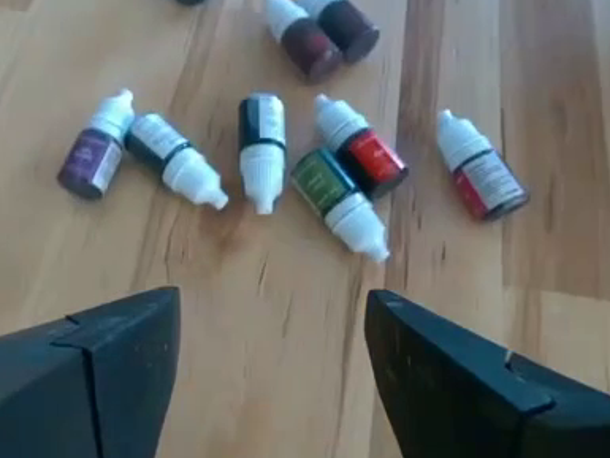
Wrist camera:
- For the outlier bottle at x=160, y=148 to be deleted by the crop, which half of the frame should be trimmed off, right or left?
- Left
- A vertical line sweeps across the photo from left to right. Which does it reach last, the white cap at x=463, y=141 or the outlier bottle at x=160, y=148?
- The white cap
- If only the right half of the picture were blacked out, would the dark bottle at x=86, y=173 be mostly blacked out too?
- No
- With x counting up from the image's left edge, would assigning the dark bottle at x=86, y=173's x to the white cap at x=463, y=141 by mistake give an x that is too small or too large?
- Too small
